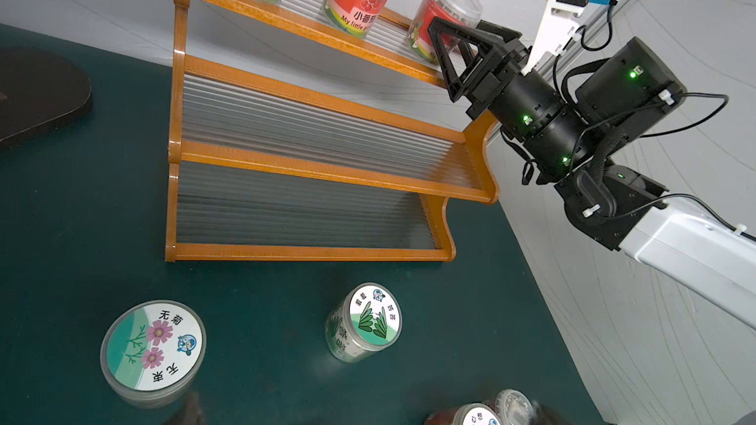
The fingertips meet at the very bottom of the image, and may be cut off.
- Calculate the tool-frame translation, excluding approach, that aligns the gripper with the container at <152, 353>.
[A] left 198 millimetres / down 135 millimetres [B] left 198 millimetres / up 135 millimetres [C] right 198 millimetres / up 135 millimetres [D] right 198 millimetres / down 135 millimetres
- [A]
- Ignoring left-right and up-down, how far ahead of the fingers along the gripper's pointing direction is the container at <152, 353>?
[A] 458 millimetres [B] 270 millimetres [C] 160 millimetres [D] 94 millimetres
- [C]
